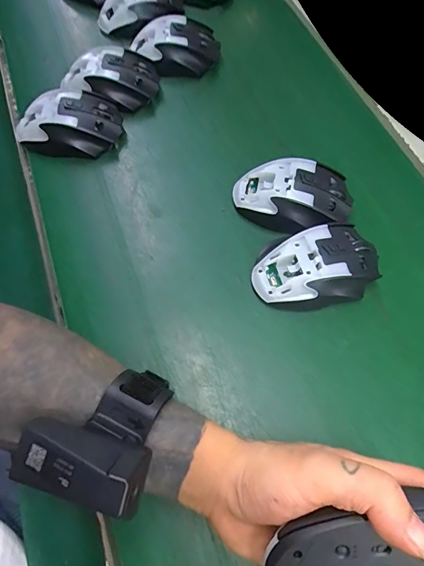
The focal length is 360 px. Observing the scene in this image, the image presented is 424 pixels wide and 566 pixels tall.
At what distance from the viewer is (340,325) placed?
1.054ft

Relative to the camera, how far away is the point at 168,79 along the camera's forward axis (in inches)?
17.49

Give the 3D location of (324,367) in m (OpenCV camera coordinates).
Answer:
(0.096, 0.072, 0.306)

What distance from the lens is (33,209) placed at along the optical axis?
1.246ft

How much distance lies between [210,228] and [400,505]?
27.3cm

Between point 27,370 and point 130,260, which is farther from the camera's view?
point 130,260

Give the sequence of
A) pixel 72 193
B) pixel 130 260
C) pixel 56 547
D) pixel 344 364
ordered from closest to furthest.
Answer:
pixel 56 547
pixel 344 364
pixel 130 260
pixel 72 193

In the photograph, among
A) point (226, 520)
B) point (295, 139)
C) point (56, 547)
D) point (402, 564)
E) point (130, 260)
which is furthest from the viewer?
point (295, 139)

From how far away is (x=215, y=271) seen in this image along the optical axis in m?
0.34

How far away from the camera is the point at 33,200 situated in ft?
1.26

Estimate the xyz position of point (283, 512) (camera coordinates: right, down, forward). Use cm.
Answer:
(3.5, 11.3, 17.7)

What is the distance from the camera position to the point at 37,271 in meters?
0.37

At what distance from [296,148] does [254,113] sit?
0.07 metres

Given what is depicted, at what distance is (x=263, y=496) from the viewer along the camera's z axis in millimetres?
181

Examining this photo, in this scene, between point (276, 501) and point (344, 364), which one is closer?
point (276, 501)

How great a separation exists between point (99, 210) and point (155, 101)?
16.9 cm

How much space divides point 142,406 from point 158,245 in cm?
17.8

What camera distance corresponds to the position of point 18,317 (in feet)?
0.80

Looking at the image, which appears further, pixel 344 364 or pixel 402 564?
pixel 344 364

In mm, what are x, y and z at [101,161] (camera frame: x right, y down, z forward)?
(-123, -135, 398)

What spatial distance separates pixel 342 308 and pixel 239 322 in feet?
0.32

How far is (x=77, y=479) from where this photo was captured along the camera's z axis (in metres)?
0.17

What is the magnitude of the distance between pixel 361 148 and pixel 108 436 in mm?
404
